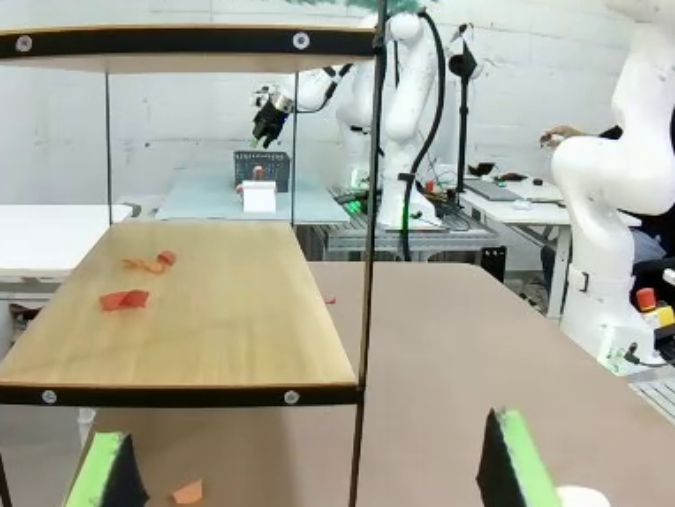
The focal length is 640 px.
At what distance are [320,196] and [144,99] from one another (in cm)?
161.9

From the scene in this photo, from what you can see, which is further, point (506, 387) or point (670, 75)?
point (670, 75)

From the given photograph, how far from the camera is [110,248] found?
55.8cm

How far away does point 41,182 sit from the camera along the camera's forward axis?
3332mm

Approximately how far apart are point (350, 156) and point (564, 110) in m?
1.751

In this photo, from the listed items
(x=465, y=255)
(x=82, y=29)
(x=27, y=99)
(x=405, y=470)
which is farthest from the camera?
(x=27, y=99)

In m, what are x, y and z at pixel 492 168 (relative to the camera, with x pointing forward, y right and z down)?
(3.142, 0.784, -0.426)

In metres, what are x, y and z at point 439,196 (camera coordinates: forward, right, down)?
(2.487, 0.403, -0.222)

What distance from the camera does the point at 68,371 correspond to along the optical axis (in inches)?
12.41

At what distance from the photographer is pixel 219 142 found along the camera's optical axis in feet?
11.641

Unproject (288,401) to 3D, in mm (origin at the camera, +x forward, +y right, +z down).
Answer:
(326, -25, 77)

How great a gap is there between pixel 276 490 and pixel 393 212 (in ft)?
5.468

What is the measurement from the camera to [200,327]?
388 millimetres

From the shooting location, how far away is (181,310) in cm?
41.8

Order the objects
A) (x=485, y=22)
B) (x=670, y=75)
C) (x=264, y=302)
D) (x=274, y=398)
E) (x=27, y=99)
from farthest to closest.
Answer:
1. (x=485, y=22)
2. (x=27, y=99)
3. (x=670, y=75)
4. (x=264, y=302)
5. (x=274, y=398)

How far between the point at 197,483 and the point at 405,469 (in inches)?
6.98

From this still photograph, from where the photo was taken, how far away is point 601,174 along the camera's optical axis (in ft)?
3.146

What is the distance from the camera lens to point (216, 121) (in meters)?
3.519

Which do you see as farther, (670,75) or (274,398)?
(670,75)

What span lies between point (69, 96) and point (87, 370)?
3419 millimetres

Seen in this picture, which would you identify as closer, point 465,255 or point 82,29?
point 82,29

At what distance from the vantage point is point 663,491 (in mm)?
488

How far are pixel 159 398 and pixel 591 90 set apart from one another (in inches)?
164.46
